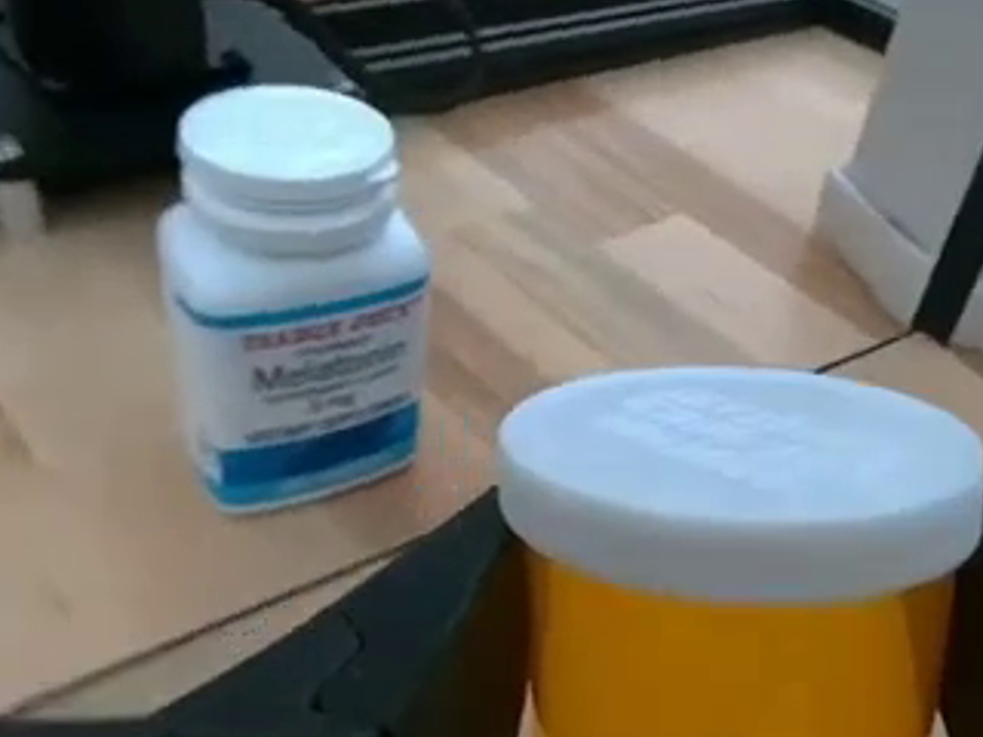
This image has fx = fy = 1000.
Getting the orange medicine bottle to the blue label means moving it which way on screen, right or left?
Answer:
Left.
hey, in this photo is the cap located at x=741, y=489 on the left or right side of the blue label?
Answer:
Right.
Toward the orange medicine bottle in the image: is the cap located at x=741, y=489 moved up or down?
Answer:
Down.
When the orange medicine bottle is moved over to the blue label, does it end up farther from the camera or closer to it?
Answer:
Farther.
